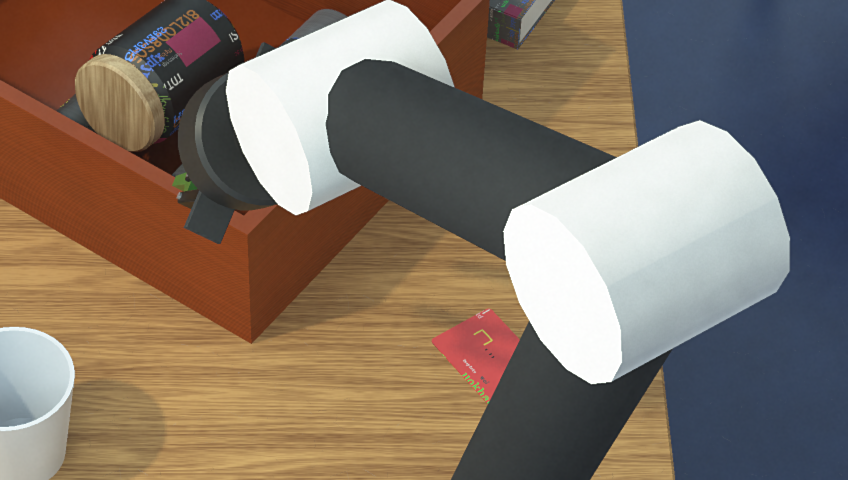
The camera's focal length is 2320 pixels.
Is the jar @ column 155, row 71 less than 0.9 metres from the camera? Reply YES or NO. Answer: NO
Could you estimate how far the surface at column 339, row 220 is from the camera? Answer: 1.71 metres
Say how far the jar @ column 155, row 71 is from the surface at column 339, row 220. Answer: 0.17 metres
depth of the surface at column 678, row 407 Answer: 2.44 metres
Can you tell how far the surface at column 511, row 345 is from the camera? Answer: 1.68 metres
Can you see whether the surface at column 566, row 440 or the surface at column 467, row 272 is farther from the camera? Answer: the surface at column 467, row 272
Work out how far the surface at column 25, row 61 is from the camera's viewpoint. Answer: 1.85 metres
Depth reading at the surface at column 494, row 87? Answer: 1.85 metres
